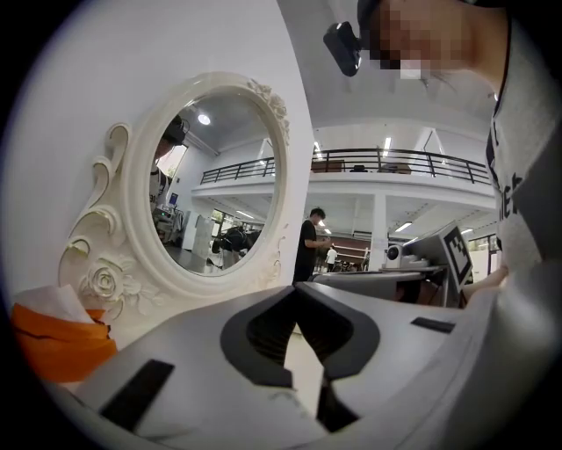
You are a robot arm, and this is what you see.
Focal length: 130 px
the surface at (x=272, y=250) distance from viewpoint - 51 centimetres.
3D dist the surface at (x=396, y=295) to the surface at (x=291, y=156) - 65 centimetres.
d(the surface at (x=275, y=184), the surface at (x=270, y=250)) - 29 centimetres.
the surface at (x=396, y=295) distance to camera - 9 centimetres.
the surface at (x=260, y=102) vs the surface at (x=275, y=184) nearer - The surface at (x=260, y=102).
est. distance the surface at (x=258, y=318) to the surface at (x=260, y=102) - 55 centimetres.
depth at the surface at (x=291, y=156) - 60 centimetres.
